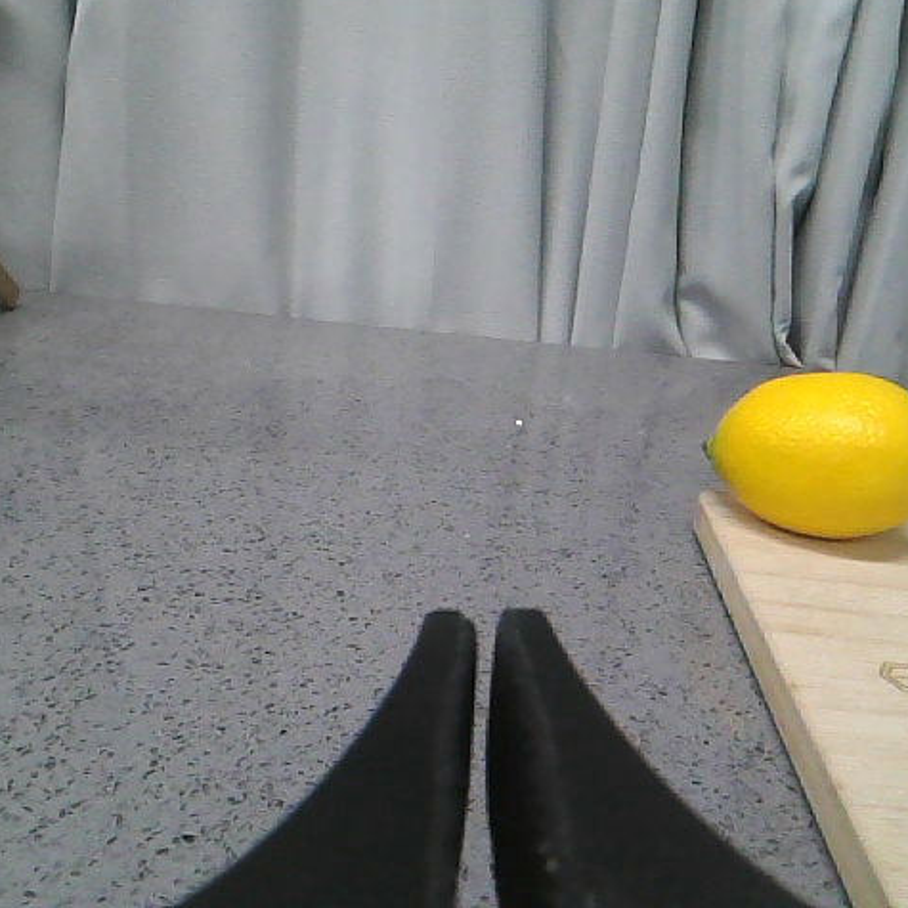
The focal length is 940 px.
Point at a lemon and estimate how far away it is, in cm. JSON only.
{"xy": [830, 455], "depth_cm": 35.5}
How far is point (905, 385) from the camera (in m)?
0.73
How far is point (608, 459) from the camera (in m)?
0.51
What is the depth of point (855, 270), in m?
0.72
